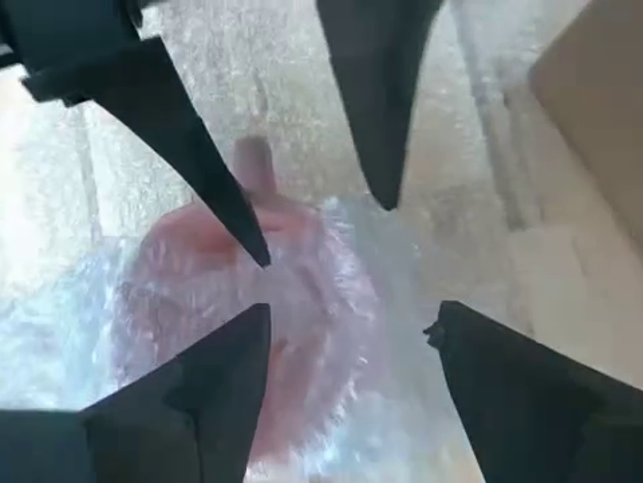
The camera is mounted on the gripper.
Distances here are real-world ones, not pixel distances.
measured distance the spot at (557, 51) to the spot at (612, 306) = 13.7 cm.
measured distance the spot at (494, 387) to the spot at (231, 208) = 9.4 cm.
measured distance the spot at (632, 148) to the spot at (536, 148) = 5.1 cm.
